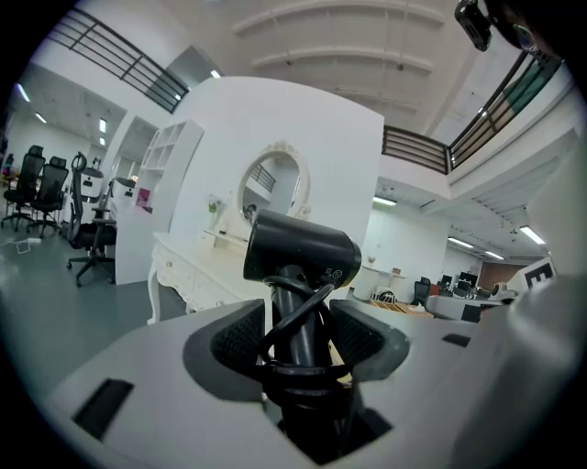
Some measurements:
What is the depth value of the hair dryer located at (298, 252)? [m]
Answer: Approximately 0.129 m.
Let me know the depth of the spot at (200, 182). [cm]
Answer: About 121.5 cm.
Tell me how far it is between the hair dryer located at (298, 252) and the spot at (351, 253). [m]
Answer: It's about 0.057 m.
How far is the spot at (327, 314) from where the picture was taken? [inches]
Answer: That's 4.0 in.
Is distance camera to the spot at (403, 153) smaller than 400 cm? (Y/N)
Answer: Y
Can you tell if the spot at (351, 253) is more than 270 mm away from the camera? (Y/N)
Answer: N
